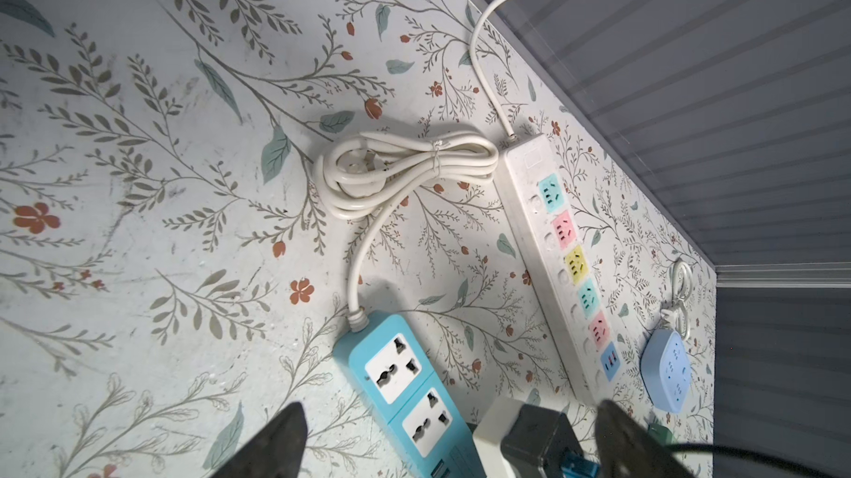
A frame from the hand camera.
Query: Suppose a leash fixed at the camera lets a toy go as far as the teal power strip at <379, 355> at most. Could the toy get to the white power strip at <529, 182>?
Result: no
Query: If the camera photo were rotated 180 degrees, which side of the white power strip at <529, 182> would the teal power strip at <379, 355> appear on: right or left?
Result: right
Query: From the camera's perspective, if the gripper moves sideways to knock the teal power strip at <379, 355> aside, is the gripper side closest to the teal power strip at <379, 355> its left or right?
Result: left
